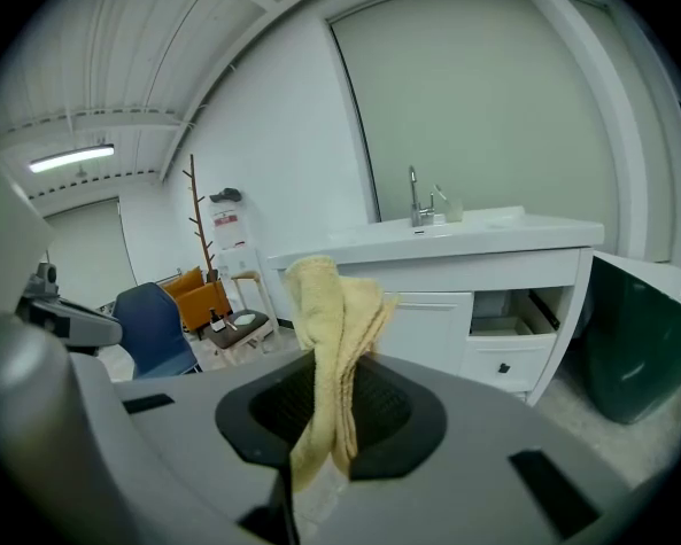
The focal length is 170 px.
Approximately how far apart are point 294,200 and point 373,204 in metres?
0.527

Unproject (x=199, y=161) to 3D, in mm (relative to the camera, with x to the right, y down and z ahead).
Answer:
(-1740, -1356, 1540)

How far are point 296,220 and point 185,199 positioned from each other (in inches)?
92.95

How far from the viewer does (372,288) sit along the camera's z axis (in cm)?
10.0

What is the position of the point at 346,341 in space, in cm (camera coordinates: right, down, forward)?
(0.3, 3.8, 9.2)

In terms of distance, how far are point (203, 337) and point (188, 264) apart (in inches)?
72.28

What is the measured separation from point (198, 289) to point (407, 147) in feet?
7.406

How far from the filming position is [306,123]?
0.864m

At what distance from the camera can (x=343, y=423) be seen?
9.0 cm

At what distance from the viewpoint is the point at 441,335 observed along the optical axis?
1.480 feet

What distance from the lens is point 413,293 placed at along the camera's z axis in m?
0.449

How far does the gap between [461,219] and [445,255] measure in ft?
1.457

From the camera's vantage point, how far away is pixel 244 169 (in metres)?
1.221

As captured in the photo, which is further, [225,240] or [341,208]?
[225,240]

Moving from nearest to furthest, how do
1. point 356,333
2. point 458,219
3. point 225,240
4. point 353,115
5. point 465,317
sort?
point 356,333, point 465,317, point 458,219, point 353,115, point 225,240

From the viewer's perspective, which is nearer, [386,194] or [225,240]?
[386,194]

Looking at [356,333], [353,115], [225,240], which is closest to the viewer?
[356,333]

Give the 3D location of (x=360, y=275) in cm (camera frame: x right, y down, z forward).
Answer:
(5.7, 1.0, 50.4)

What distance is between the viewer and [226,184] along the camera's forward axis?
4.542ft

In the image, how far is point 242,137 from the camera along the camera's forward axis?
3.673 feet

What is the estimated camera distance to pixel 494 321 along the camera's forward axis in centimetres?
52.2

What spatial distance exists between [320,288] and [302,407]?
6.7cm

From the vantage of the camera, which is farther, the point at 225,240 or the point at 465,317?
the point at 225,240
